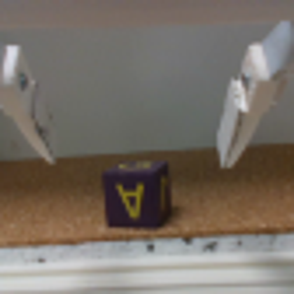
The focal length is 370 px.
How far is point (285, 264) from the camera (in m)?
0.20
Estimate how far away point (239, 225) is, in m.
0.22
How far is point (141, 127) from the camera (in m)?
0.51
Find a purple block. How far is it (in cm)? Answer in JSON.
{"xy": [138, 194], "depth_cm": 22.1}
